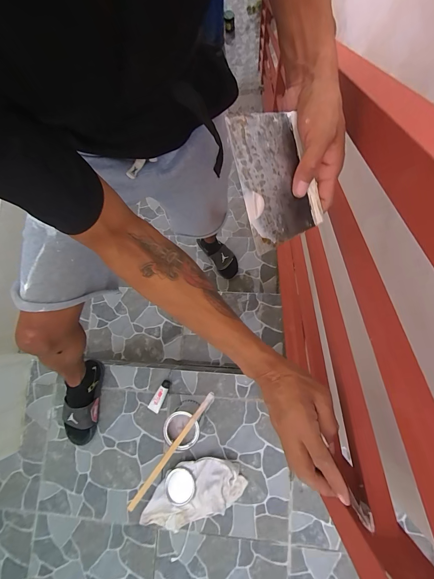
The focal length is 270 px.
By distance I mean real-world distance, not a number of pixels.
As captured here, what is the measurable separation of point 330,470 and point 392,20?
669mm

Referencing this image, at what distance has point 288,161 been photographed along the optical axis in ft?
0.977

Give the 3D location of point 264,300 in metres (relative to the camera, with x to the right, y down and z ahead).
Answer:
(0.188, 0.042, 1.076)

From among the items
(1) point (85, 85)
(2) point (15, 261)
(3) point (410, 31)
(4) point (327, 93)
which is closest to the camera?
(4) point (327, 93)

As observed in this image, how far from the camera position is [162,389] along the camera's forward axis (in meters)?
0.869

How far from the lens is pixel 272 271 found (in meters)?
1.266

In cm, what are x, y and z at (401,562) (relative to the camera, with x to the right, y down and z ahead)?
(16.4, 24.2, 24.2)

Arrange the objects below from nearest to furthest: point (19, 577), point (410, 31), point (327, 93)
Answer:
1. point (327, 93)
2. point (410, 31)
3. point (19, 577)

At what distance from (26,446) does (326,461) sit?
0.950 metres

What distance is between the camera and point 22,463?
0.839 m

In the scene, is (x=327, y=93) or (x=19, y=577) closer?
(x=327, y=93)

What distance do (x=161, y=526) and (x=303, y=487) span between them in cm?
43.6

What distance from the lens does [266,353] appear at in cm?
34.6

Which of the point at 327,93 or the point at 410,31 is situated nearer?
the point at 327,93

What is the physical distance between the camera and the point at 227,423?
0.858 meters

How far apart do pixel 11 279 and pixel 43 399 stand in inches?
19.13

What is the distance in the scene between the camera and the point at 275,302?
42.31 inches

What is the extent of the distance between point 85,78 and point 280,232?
314 mm

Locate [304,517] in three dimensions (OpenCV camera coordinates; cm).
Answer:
(25.6, 66.7, 80.0)

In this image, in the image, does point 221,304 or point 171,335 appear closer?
point 221,304

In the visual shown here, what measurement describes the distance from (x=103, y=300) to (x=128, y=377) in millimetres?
371

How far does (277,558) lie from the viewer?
31.02 inches

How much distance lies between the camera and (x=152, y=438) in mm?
864
